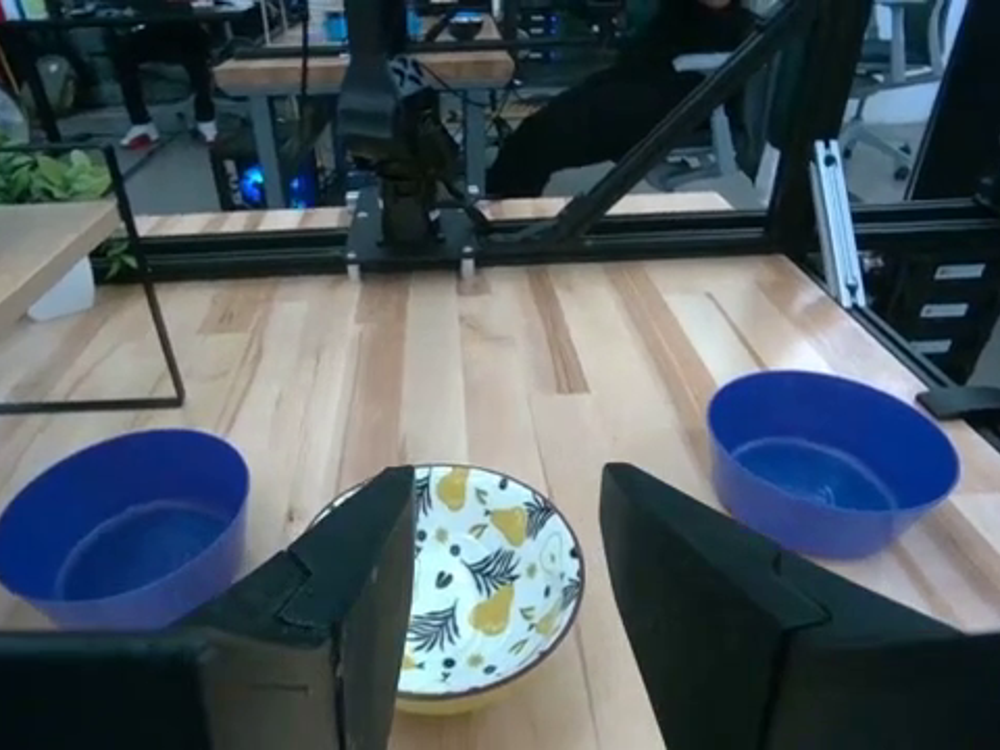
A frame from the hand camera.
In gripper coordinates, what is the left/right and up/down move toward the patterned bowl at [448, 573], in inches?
The gripper should go 0.5 inches to the left and 5.8 inches down.
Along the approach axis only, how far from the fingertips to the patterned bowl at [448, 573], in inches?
That'd be 7.2 inches.
